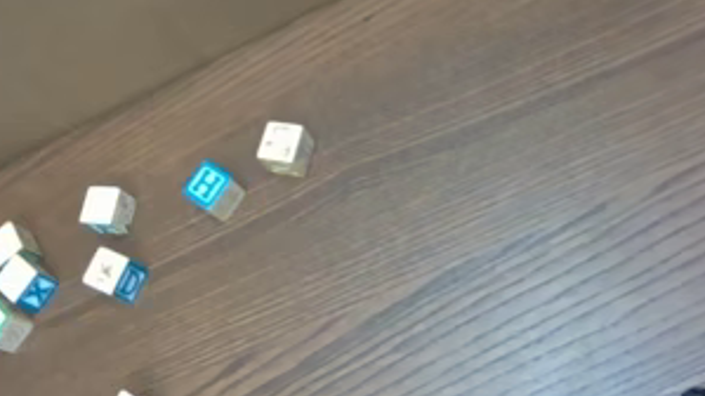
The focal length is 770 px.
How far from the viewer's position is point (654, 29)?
0.549 metres

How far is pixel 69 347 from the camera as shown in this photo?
0.594m

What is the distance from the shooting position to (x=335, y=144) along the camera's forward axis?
0.590 meters

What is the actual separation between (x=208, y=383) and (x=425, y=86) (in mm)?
271

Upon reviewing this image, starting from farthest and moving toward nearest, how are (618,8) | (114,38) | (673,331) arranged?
(114,38), (618,8), (673,331)

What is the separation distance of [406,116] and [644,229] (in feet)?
0.603

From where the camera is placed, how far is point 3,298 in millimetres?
605

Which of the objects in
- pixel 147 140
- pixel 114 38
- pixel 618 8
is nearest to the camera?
pixel 618 8

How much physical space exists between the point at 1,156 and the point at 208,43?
0.760 ft

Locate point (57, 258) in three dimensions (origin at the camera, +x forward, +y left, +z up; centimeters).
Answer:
(62.9, 24.7, -5.0)

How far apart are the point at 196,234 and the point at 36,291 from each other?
13.7 centimetres

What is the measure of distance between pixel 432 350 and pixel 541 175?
0.457ft

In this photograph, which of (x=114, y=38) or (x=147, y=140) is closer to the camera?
(x=114, y=38)

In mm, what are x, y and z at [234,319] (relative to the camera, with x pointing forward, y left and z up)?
(561, 87, -88)

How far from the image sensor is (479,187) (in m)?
0.543

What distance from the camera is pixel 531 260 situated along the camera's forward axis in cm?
51.4

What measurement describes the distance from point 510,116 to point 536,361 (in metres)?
0.173

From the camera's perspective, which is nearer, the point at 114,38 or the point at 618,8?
the point at 618,8

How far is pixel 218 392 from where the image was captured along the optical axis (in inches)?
21.43

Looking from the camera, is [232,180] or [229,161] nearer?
[232,180]

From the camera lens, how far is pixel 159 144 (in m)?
0.642

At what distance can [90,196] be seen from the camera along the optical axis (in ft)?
1.982

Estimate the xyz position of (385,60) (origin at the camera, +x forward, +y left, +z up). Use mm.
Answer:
(605, -25, 110)
